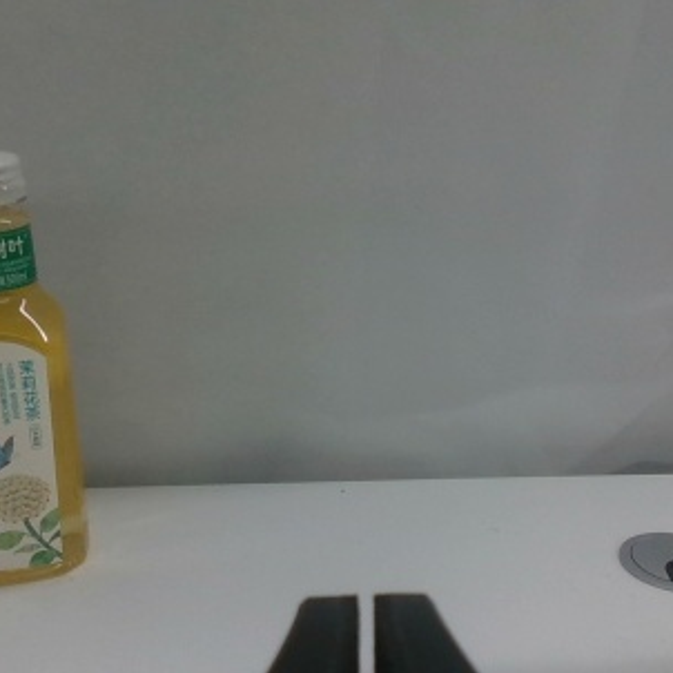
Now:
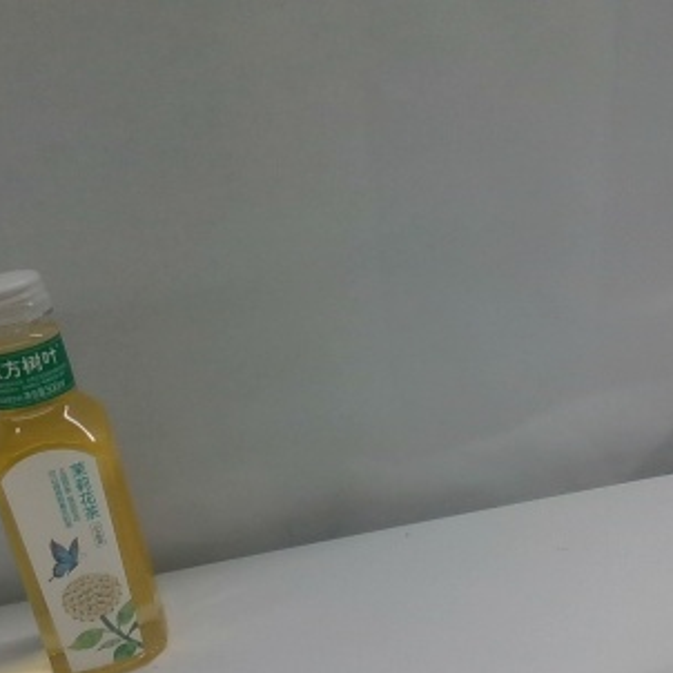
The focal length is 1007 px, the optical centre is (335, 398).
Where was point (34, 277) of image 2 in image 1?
[13, 161]
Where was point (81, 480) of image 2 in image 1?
[27, 378]
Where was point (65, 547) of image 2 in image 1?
[0, 443]
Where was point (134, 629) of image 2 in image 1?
[56, 538]
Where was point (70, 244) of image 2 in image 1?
[53, 135]
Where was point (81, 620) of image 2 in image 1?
[3, 520]
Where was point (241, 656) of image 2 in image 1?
[160, 582]
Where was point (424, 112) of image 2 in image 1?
[437, 71]
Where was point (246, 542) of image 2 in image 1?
[180, 471]
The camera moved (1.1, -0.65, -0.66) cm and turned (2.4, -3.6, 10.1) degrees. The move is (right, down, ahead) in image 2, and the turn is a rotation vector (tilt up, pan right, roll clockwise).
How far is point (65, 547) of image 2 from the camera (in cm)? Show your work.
In image 1: (0, 443)
Lens distortion: small
With the camera's turn undone = (0, 443) rotated by (-2.4, 3.6, -10.1) degrees = (84, 536)
Disparity in x = 84 − 65 = 19 px
Pixels from centre = 84 − 335 = -251 px
Depth = (focal length × move right − pixels from centre × move ahead) / disparity = (1007 × 1.1 − (-251) × (-0.66)) / 19 = (1107.7 − 165.66) / 19 = 942.04 / 19 = 49.6 cm
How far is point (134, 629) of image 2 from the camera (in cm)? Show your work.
In image 1: (56, 538)
Lens distortion: small
With the camera's turn undone = (56, 538) rotated by (-2.4, 3.6, -10.1) degrees = (153, 620)
Disparity in x = 153 − 134 = 19 px
Pixels from centre = 153 − 335 = -182 px
Depth = (focal length × move right − pixels from centre × move ahead) / disparity = (1007 × 1.1 − (-182) × (-0.66)) / 19 = (1107.7 − 120.12) / 19 = 987.58 / 19 = 52.0 cm
